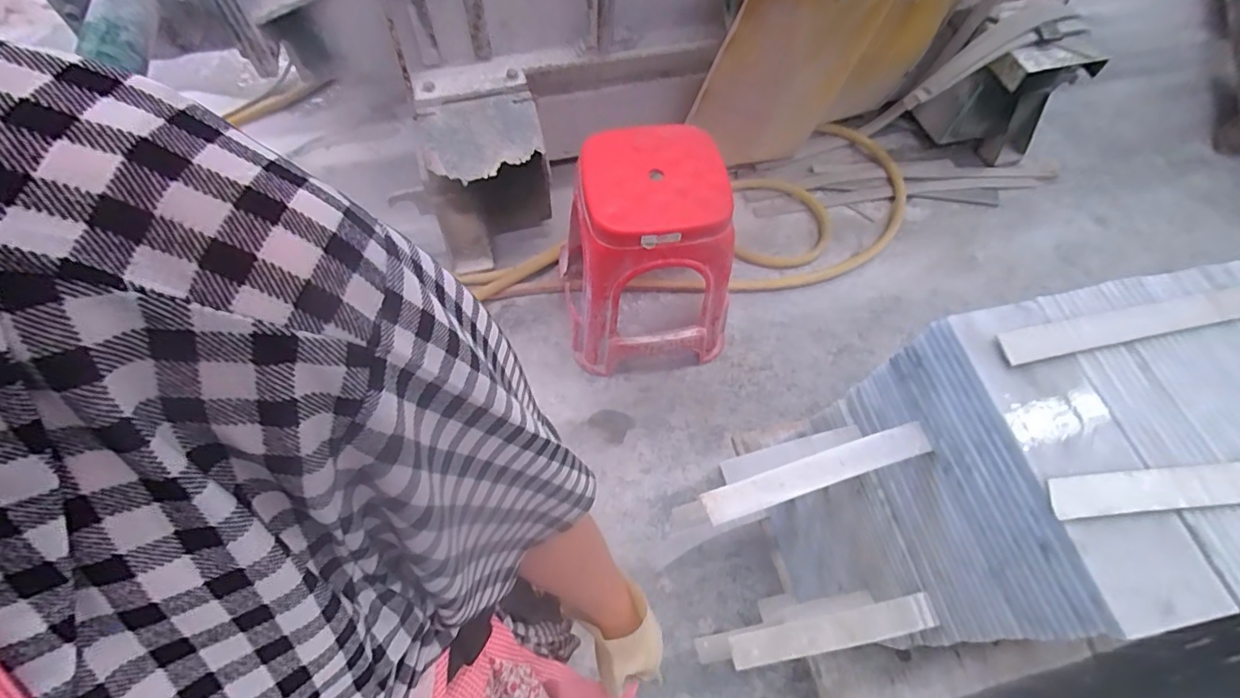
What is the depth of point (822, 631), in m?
0.625
